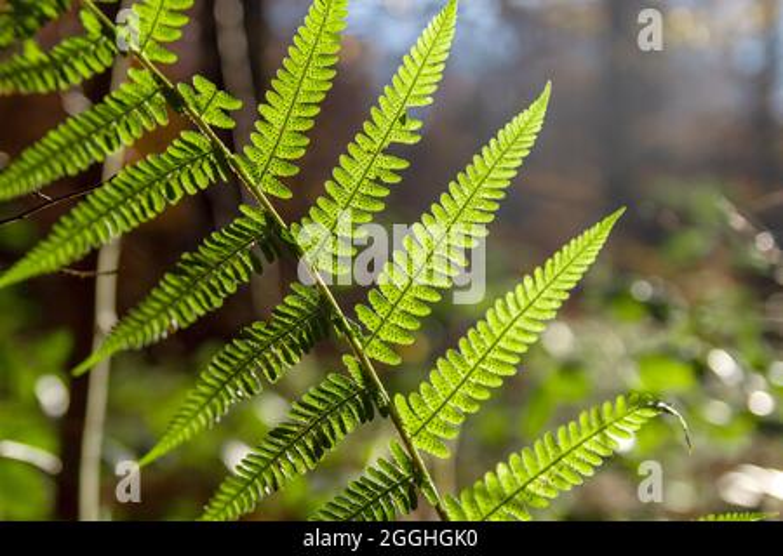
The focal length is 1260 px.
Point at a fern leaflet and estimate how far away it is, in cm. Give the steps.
Pixel: (444, 238)
Edge pixels: (368, 353), (548, 89)
Apparent span = √((548 - 368)² + (353 - 89)²) = 320 px
Physical span ≈ 10.0 cm
Depth = focal length × physical span / apparent span = 1260 × 10.0 / 320 = 39.4 cm
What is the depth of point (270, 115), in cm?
38.3
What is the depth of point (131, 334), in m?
0.380
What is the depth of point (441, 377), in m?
0.402
